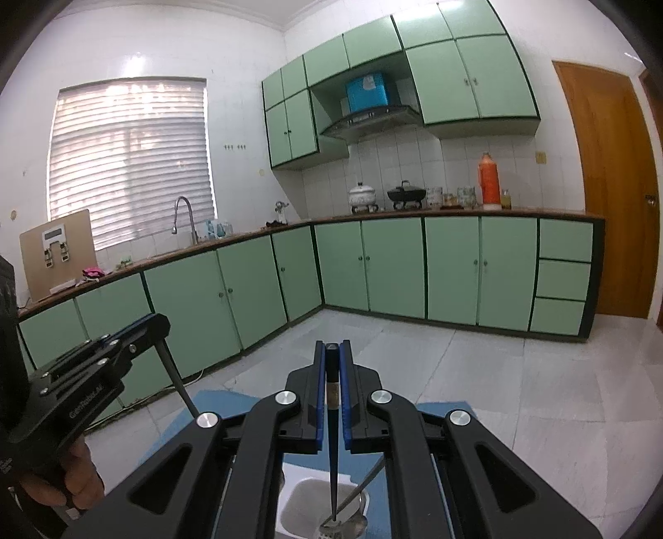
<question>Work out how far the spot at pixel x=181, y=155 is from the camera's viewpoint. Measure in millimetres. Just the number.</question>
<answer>1609</answer>
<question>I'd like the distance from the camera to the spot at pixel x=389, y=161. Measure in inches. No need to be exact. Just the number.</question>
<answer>80</answer>
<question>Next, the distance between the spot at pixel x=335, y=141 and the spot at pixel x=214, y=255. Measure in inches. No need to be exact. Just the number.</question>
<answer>58</answer>
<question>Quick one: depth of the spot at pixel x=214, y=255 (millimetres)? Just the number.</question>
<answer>1417</answer>
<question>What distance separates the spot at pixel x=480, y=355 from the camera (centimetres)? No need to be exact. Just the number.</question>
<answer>124</answer>
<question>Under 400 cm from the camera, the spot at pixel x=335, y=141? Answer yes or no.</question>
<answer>Yes</answer>
